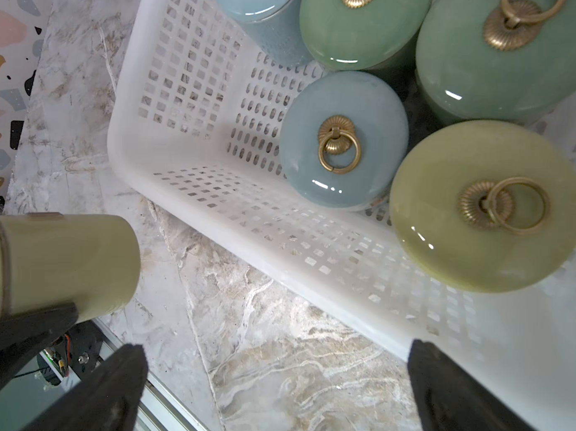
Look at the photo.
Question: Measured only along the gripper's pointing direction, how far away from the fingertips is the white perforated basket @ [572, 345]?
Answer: 0.028 m.

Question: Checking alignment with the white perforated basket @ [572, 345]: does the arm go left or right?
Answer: Right.

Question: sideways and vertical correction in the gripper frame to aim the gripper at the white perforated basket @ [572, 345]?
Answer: Right by 0.138 m, down by 0.030 m.

